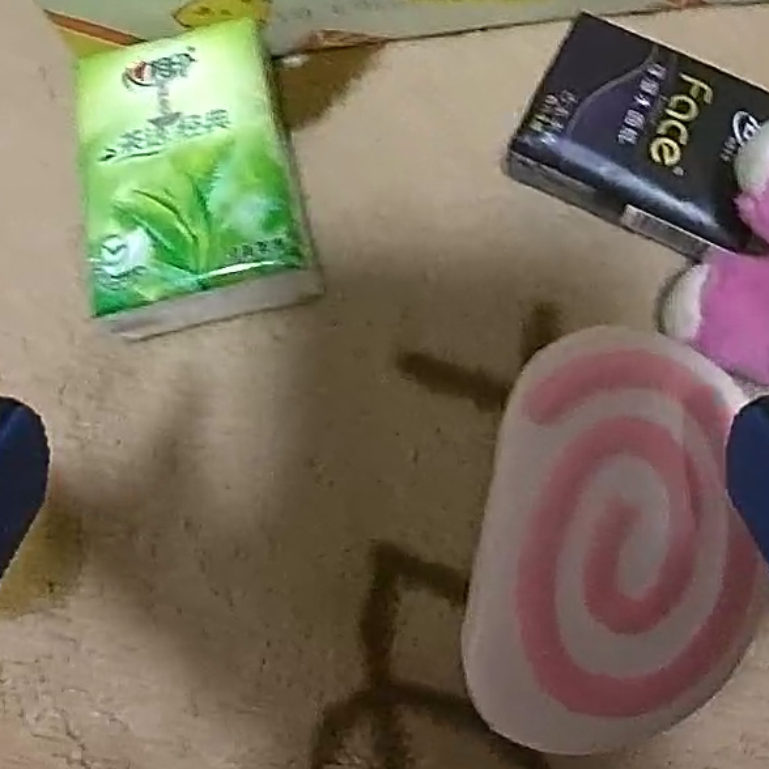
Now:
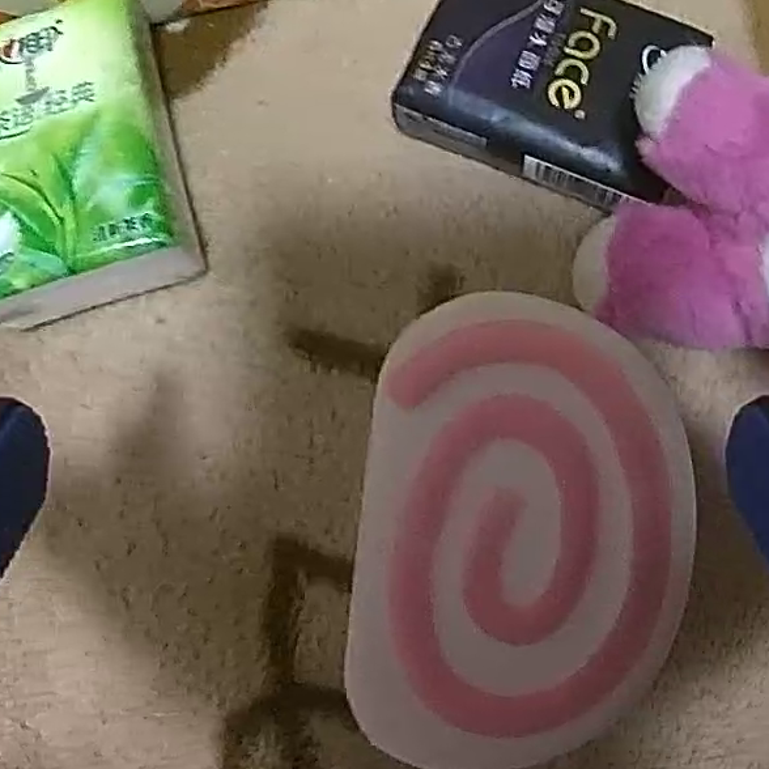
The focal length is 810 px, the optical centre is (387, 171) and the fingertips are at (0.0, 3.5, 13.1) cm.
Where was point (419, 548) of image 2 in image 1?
[545, 549]
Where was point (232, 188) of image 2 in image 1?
[348, 218]
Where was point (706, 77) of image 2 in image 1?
out of view
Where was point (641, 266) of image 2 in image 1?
[728, 309]
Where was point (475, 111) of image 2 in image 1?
[585, 162]
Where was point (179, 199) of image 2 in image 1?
[301, 225]
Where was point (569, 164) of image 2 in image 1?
[666, 214]
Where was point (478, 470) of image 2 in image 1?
[601, 482]
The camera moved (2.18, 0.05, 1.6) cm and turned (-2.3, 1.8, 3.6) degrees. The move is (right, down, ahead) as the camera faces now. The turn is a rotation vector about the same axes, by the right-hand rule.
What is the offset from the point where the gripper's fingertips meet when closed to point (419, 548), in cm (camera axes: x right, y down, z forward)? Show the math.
Match in image 1: (545, 549)
Lens distortion: too large to triangulate
Depth ≈ 11.3 cm
Right of the camera ≈ 0.5 cm
Down from the camera ≈ 5.7 cm
From the fingertips = (right, down, depth) − fingertips = (0.5, 5.7, 11.3) − (0.0, 3.5, 13.1) = (0.5, 2.2, -1.8) cm
Between the fingers? maybe
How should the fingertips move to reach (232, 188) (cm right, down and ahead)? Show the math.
Match in image 1: (348, 218)
Lens distortion: small
With the camera's turn undone = (348, 218) rotated by (2.3, -1.8, -3.6) degrees = (325, 189)
Parallax in x = 325 − 232 = 93 px
Pixels from centre = 325 − 387 = -62 px
Depth = (focal length × move right − pixels from centre × move ahead) / parallax = (810 × 2.18 − (-62) × 1.6) / 93 = (1765.8 − (-99.2)) / 93 = 1865 / 93 = 20.1 cm
Right of the camera = (x − centre x) × depth / focal length = (232 − 387) × 20.1 / 810 = -3.8 cm
Down from the camera = (y − centre y) × depth / focal length = (188 − 171) × 20.1 / 810 = 0.4 cm
From the fingertips = (right, down, depth) − fingertips = (-3.8, 0.4, 20.1) − (0.0, 3.5, 13.1) = (-3.8, -3.1, 7.0) cm
Between the fingers? no
